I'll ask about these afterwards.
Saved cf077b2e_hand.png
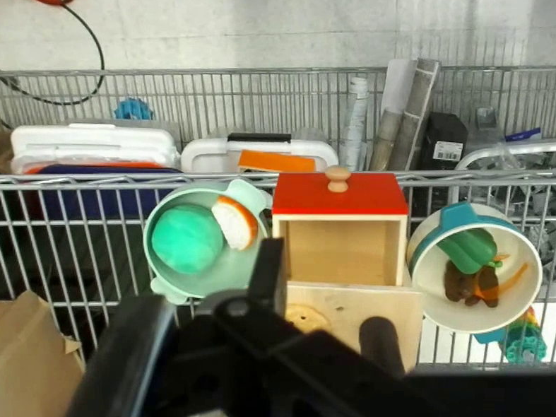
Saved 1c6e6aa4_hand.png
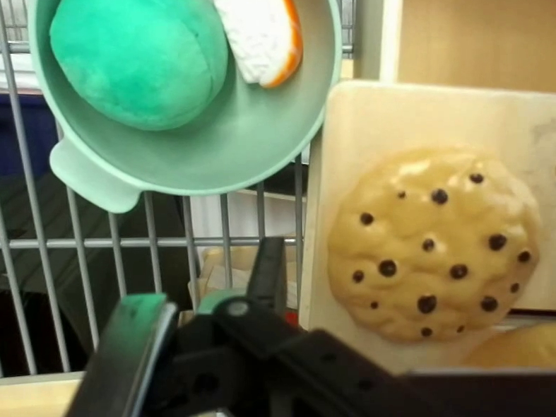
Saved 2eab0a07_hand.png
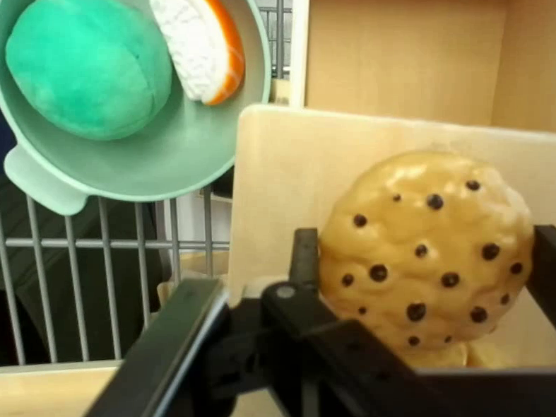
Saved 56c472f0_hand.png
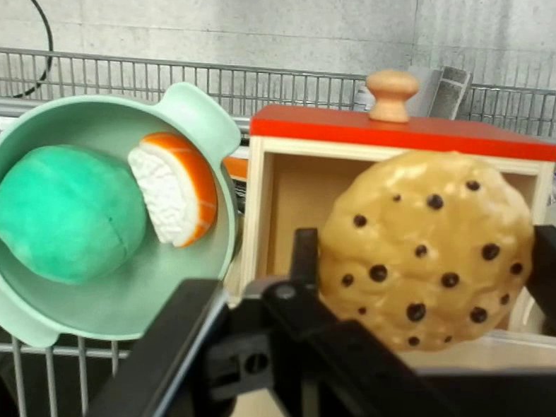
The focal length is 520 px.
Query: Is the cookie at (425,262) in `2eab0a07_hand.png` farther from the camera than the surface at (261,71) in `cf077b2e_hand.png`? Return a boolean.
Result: false
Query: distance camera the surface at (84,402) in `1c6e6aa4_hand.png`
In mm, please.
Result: about 91 mm
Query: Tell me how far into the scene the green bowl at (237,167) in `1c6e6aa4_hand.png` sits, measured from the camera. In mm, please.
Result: about 234 mm
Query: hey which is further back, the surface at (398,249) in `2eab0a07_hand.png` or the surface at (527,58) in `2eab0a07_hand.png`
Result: the surface at (527,58) in `2eab0a07_hand.png`
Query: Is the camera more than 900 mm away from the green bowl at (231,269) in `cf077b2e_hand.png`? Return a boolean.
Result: false
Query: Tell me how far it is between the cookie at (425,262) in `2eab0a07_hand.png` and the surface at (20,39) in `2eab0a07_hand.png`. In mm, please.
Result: about 185 mm
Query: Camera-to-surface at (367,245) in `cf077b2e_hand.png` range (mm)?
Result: about 525 mm
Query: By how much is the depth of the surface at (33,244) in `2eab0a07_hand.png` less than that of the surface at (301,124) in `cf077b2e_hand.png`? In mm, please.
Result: 835 mm
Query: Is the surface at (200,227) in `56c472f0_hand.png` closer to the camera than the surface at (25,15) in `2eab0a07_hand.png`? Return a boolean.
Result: false
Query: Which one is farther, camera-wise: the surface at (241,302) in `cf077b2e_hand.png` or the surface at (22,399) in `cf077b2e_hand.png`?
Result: the surface at (22,399) in `cf077b2e_hand.png`
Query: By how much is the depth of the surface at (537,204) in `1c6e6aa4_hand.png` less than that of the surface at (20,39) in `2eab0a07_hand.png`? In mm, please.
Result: 68 mm
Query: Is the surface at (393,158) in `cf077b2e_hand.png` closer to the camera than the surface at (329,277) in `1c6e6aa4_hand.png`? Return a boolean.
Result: false
